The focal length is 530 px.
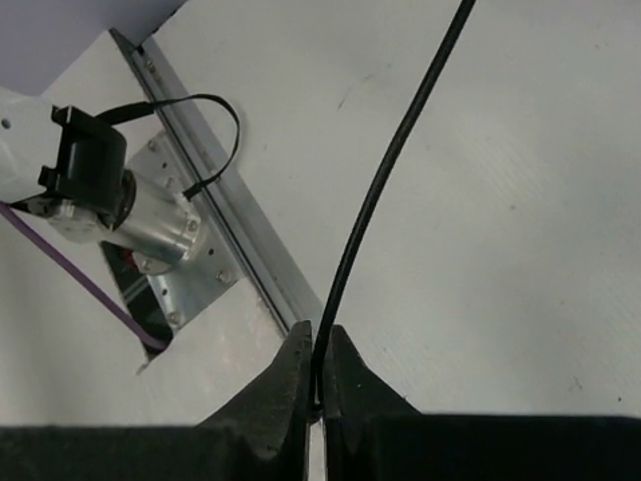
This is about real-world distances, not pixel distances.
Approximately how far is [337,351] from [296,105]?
413 millimetres

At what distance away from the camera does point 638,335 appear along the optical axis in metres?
0.330

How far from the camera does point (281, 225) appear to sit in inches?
18.47

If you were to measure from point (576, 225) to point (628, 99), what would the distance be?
10.0 centimetres

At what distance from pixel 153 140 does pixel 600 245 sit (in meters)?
0.427

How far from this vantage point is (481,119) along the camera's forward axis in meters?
0.417

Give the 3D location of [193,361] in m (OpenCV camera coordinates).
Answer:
(-0.112, 0.106, 0.461)

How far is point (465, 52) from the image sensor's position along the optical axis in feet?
1.444

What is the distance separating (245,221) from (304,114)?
0.374 feet

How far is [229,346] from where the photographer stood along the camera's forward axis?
44.9 cm

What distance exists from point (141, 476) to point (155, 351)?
0.482 m

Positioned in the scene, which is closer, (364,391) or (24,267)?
(364,391)

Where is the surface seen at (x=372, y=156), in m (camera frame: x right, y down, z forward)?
(0.044, -0.072, 0.450)

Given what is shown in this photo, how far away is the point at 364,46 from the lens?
486mm

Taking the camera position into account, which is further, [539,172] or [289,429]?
[539,172]

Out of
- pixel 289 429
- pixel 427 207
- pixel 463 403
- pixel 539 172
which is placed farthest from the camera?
pixel 427 207

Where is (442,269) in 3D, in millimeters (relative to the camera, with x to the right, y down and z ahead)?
(92, 22, 396)

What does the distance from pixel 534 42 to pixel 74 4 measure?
50.3 cm

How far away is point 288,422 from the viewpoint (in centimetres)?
7.9

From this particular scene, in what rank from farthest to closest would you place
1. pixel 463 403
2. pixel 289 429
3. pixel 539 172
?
pixel 539 172 > pixel 463 403 > pixel 289 429

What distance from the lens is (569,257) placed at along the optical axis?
36.1 centimetres

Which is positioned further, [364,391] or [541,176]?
[541,176]

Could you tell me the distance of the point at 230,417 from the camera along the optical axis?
0.270ft
